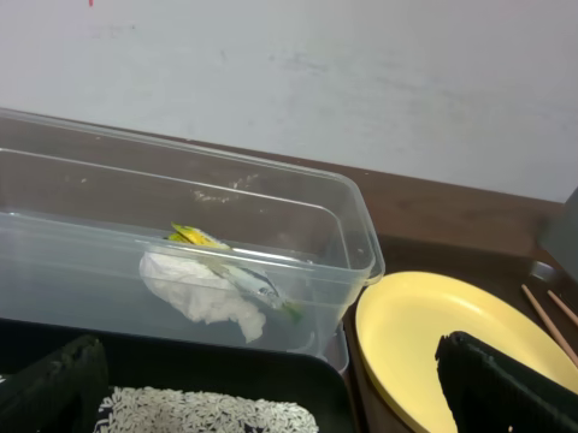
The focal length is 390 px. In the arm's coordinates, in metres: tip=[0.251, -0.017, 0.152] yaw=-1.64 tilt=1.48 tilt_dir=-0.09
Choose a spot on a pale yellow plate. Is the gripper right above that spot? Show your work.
Pale yellow plate: pixel (418, 306)
Spot straight below the gripper: below the picture
Gap right in the picture ≈ 0.176 m
Gap up in the picture ≈ 0.206 m
Picture right, in the arm's axes = (cos(yaw), sin(yaw)) = (cos(-1.64), sin(-1.64)) = (-0.069, -0.998)
Picture up, in the arm's axes = (-sin(yaw), cos(yaw)) = (0.998, -0.069)
Move = gap right × picture right + gap up × picture up = 0.176 × (-0.069, -0.998) + 0.206 × (0.998, -0.069) = (0.193, -0.190) m
Goal = tip + move = (0.251, -0.017) + (0.193, -0.190) = (0.444, -0.207) m
Distance to move = √(0.193² + (-0.190)²) = 0.271 m
Lined up (within 0.02 m)? 0.271 ≥ 0.02, so no
